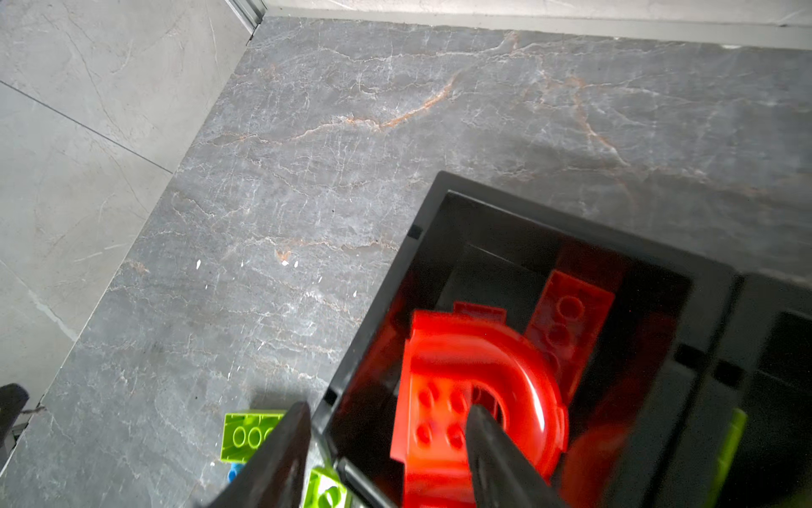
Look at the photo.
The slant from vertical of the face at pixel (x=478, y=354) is 67 deg.
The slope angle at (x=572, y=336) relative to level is 4 deg.
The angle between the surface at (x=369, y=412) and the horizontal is 90 deg.
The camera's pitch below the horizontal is 65 deg.
